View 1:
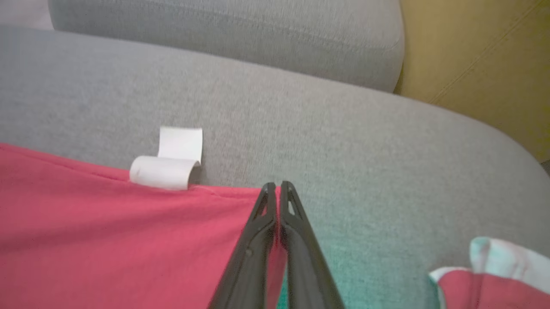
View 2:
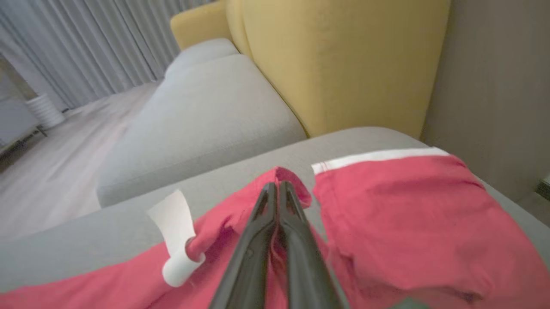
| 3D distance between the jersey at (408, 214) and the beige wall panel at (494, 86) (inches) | 16.3 |
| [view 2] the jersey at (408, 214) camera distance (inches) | 7.2 |
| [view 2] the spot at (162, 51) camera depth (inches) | 115.3 |
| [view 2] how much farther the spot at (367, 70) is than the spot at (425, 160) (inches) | 8.0 |
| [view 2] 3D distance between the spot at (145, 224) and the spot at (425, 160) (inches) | 14.0 |
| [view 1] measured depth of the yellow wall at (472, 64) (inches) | 9.6 |
